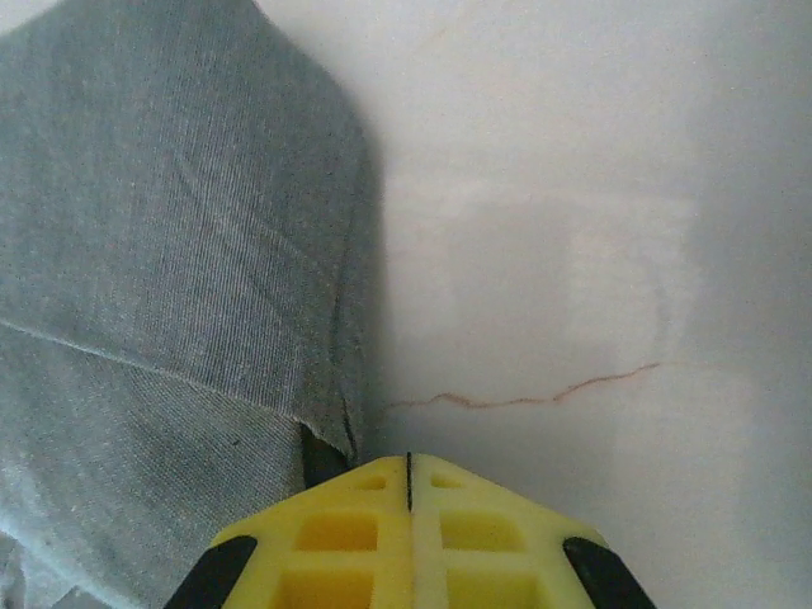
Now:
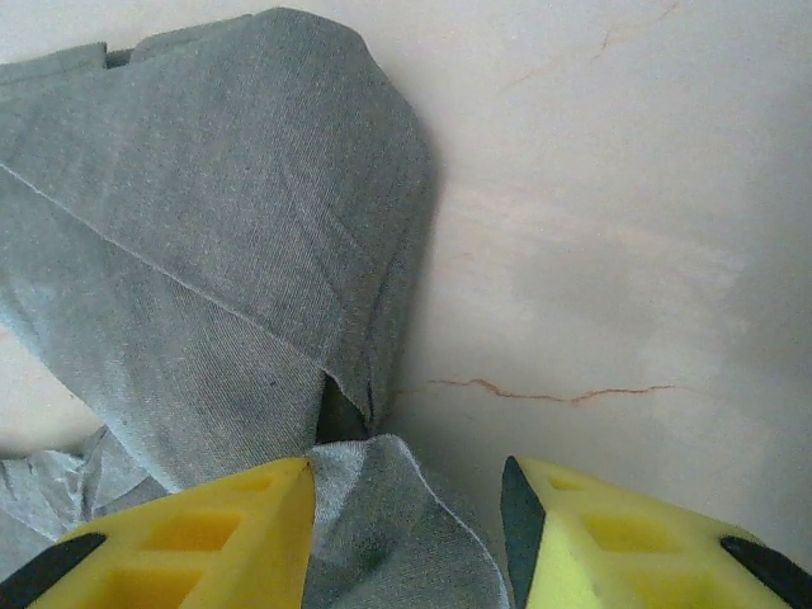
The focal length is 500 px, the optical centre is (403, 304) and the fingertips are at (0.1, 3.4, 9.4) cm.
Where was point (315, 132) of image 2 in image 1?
[214, 118]
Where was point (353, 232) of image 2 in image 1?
[290, 237]
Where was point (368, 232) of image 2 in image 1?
[308, 233]
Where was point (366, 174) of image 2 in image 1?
[290, 161]
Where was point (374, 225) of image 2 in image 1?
[313, 222]
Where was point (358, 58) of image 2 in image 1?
[249, 19]
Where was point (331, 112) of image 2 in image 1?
[230, 89]
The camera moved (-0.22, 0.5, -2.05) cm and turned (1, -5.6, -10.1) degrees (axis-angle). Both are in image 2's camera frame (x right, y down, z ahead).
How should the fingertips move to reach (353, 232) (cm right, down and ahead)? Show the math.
Same point in image 1: (290, 237)
Lens distortion: small
Without the rotation = (290, 237) rotated by (-1, 5.6, 10.1) degrees = (353, 233)
Shift in y = 233 - 232 = 1 px, too small to triangulate
Estimated depth ≈ 12.0 cm
Right of the camera = (x - centre x) * depth / focal length = (353 - 403) * 12.0 / 500 = -1.2 cm
Down from the camera = (y - centre y) * depth / focal length = (232 - 304) * 12.0 / 500 = -1.7 cm
Offset = (right, down, depth) - fingertips = (-1.2, -1.7, 12.0) - (0.1, 3.4, 9.4) = (-1.3, -5.1, 2.6) cm
If I closed now, would that point be between the fingertips? no
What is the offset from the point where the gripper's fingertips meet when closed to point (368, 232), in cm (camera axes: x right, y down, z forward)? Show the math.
Same point in image 1: (308, 233)
Lens distortion: small
Without the rotation = (308, 233) rotated by (-1, 5.6, 10.1) degrees = (371, 232)
Shift in x = 371 - 368 = 3 px, too small to triangulate
Estimated depth ≈ 12.4 cm
Right of the camera = (x - centre x) * depth / focal length = (368 - 403) * 12.4 / 500 = -0.9 cm
Down from the camera = (y - centre y) * depth / focal length = (232 - 304) * 12.4 / 500 = -1.8 cm
Offset = (right, down, depth) - fingertips = (-0.9, -1.8, 12.4) - (0.1, 3.4, 9.4) = (-1.0, -5.2, 3.0) cm
If I closed now, would that point be between the fingertips? no
